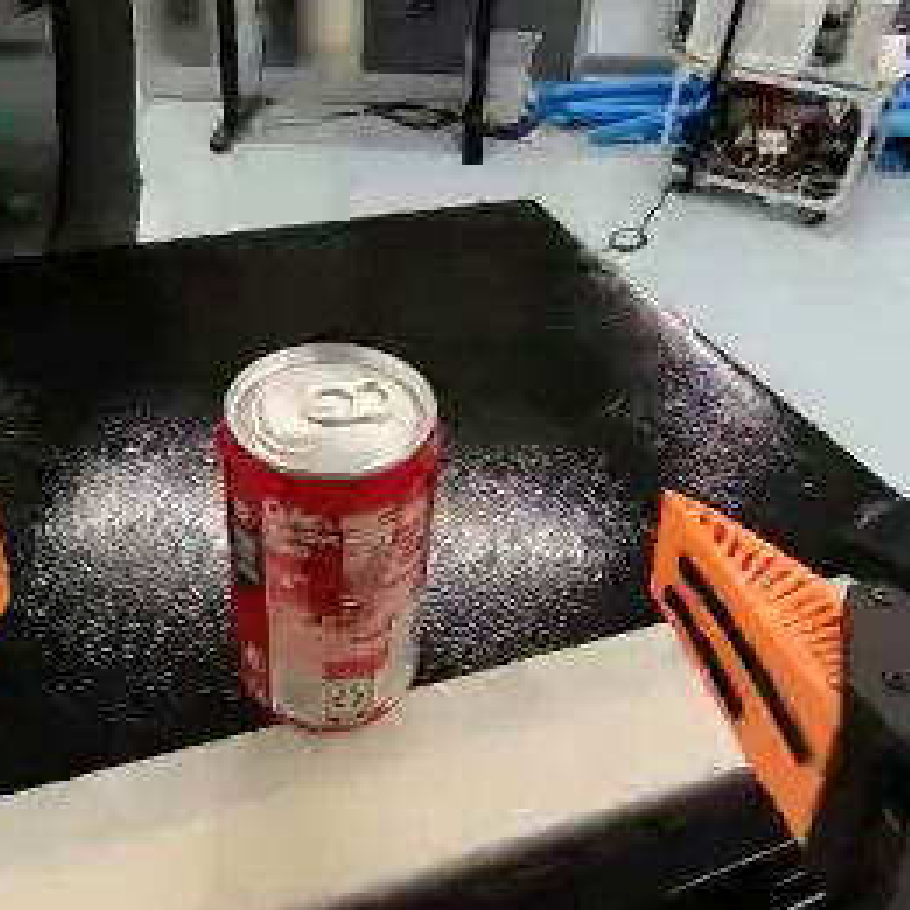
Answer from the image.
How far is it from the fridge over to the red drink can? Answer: Best guess: 24.8 cm.
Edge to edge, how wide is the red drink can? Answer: Just about 5.2 cm.
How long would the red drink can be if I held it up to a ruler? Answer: It's about 11.3 cm long.
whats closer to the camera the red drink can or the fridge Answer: The red drink can, it seems.
